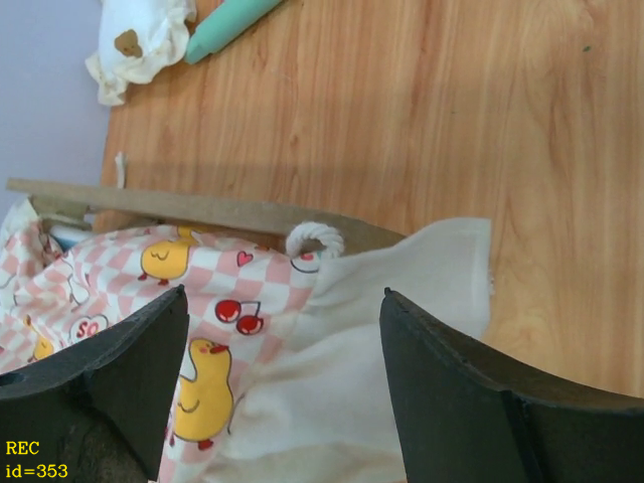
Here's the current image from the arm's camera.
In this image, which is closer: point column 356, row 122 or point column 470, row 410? point column 470, row 410
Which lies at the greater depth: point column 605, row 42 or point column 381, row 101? point column 381, row 101
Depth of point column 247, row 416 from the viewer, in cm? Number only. 18.4
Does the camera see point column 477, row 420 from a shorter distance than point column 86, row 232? yes
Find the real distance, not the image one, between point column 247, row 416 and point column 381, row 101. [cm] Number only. 26.0
